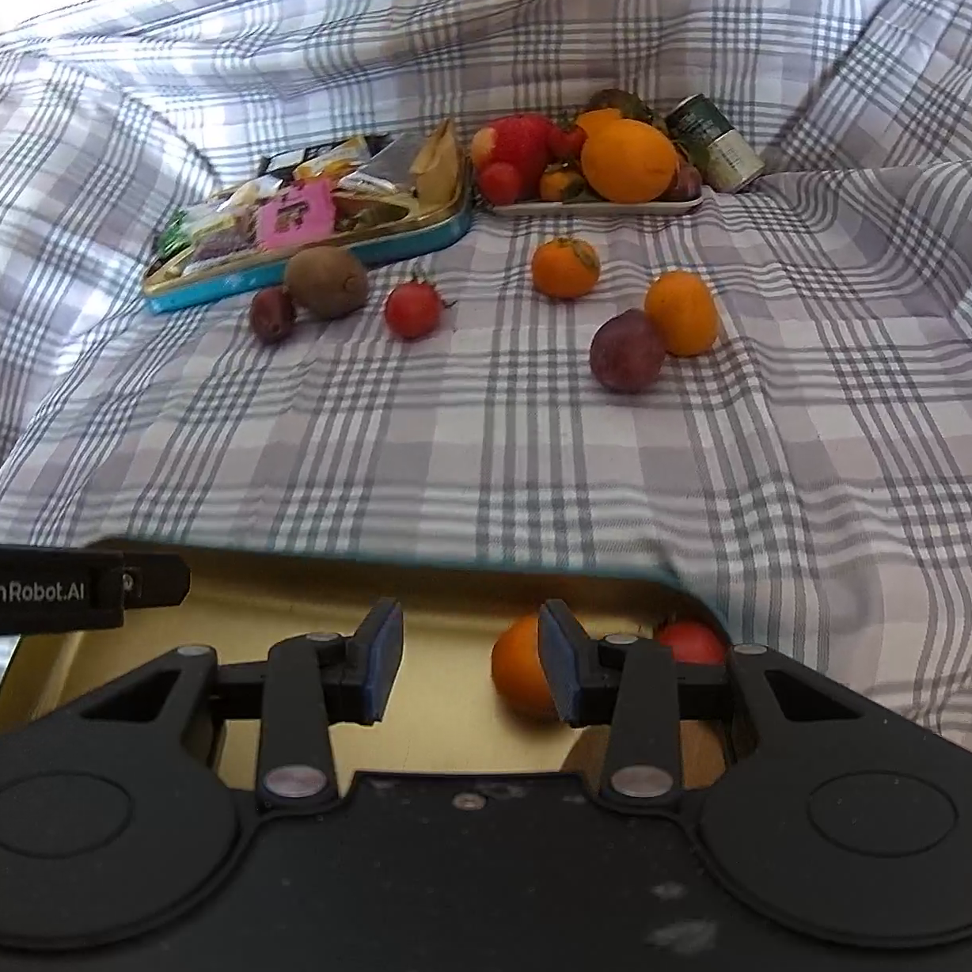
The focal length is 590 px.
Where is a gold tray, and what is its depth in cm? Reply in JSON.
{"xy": [446, 722], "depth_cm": 21.6}
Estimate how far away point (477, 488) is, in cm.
26.7
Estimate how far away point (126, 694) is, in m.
0.070
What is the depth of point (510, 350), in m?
0.332
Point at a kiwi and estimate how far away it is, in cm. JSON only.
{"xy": [323, 279], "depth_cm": 36.8}
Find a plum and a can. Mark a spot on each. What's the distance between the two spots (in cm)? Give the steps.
Plum: pixel (626, 350), depth ≈ 27.4 cm
Can: pixel (696, 125), depth ≈ 44.1 cm
Offset across the image ≈ 28.3 cm
Depth offset = 44.1 - 27.4 = 16.7 cm
Straight-line distance = √(offset across the image² + depth offset²) = √(28.3² + 16.7²) = 32.9 cm
